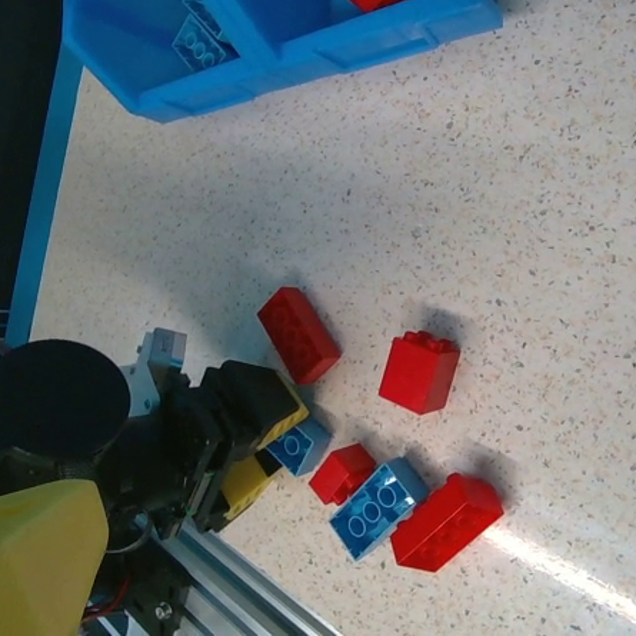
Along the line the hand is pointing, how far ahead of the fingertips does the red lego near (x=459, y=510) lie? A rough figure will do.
157 mm
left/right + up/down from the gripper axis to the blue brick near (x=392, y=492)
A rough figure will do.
right: 11 mm, down: 191 mm
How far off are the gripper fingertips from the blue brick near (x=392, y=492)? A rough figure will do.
270 mm
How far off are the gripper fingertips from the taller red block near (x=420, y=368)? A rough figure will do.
236 mm
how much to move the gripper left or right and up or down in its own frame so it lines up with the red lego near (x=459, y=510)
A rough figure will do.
right: 47 mm, down: 169 mm
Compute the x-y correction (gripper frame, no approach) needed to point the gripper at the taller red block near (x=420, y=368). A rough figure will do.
right: 27 mm, down: 109 mm
